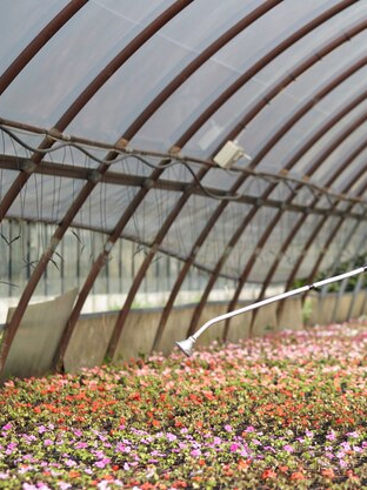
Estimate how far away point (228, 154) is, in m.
10.37
